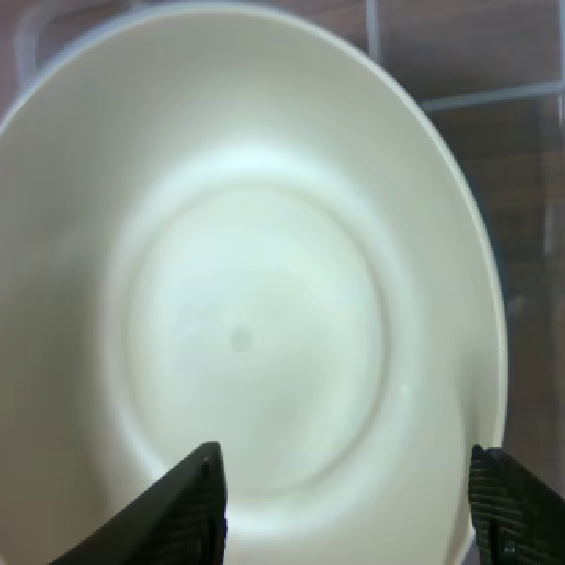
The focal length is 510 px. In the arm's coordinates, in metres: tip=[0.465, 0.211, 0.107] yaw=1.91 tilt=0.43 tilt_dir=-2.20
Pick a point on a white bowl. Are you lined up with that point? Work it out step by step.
White bowl: at (220, 277)
Spot straight below the gripper: (434, 344)
Offset right in the picture: about -0.083 m
Offset up in the picture: about 0.027 m
Picture right, in the arm's axes = (cos(yaw), sin(yaw)) = (cos(1.91), sin(1.91)) = (-0.333, 0.943)
Picture up, in the arm's axes = (-sin(yaw), cos(yaw)) = (-0.943, -0.333)
Move = offset right * picture right + offset up * picture up = -0.083 * (-0.333, 0.943) + 0.027 * (-0.943, -0.333) = (0.002, -0.087) m
Target = tip + move = (0.465, 0.211) + (0.002, -0.087) = (0.467, 0.124) m
Distance to move = sqrt(0.002^2 + (-0.087)^2) = 0.087 m
Lined up (within 0.02 m)? 0.087 >= 0.02, so no
